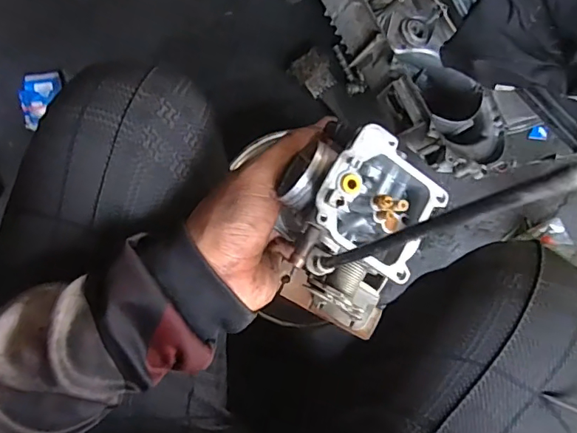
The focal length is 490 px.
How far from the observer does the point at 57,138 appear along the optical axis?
0.997 feet

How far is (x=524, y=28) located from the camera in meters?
0.504

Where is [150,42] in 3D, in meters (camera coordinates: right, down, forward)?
(-0.210, -0.265, 0.724)

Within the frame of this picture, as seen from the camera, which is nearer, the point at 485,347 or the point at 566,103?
the point at 485,347

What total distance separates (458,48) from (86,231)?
1.384 ft

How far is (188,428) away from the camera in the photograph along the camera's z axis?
0.446 m

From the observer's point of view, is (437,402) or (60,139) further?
(437,402)

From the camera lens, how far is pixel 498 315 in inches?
13.45

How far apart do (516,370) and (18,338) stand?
1.036 ft

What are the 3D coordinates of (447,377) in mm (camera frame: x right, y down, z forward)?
(110, 111, 354)

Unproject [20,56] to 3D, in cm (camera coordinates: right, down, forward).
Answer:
(-39.0, -23.3, 69.0)

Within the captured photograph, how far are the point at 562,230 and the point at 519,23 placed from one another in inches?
15.29

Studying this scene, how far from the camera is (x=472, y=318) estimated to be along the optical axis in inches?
13.83

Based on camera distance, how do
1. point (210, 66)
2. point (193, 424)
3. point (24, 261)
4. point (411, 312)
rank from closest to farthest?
point (24, 261) < point (411, 312) < point (193, 424) < point (210, 66)

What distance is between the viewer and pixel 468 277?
0.367m

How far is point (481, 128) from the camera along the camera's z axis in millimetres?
700

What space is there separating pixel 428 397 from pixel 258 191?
19.7 cm

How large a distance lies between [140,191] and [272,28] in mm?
498

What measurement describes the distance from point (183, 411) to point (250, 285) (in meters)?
0.188

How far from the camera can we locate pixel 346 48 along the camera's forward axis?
69.9 centimetres

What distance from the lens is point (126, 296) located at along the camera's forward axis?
10.85 inches

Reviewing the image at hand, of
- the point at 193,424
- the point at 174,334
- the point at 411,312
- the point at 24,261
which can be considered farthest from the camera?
the point at 193,424
